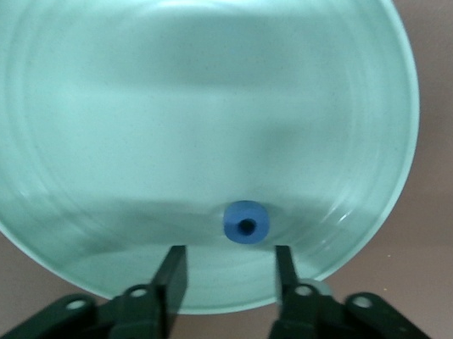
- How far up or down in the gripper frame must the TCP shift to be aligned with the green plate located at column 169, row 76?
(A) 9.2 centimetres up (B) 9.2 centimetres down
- A
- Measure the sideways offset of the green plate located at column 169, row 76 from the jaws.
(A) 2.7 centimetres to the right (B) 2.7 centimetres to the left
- B
